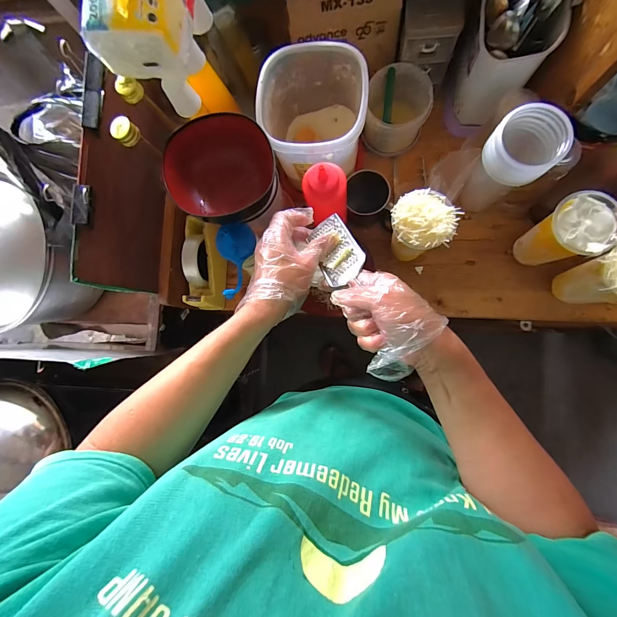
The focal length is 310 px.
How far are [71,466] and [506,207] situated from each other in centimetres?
74.7

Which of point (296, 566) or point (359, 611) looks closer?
point (359, 611)

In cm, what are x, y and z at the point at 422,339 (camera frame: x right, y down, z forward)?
(10.5, 2.9, 28.3)

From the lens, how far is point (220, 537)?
7.73 inches

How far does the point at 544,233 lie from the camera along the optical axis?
0.471m

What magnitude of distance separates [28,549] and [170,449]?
0.469 ft

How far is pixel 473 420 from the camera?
29.9 cm

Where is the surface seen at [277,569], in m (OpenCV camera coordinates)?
(-0.019, 0.160, 0.189)

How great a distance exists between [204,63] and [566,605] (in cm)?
64.5

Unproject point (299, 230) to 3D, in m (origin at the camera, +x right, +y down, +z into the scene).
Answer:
(-0.014, -0.111, 0.439)

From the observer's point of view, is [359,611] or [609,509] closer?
[359,611]

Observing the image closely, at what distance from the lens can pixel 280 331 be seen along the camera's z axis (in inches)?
60.47

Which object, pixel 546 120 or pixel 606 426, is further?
pixel 606 426

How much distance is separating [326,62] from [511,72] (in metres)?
0.288

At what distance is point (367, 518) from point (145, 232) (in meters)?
0.522

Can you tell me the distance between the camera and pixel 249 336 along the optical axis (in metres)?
0.355

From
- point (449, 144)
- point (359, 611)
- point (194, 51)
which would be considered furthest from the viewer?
point (449, 144)

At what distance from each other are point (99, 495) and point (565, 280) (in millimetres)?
702

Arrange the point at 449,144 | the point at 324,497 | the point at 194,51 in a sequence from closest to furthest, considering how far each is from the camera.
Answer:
the point at 324,497
the point at 194,51
the point at 449,144

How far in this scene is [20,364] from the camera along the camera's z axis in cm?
77.5

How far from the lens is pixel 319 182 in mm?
433

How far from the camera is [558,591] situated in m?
0.189

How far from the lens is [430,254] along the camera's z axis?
599 millimetres
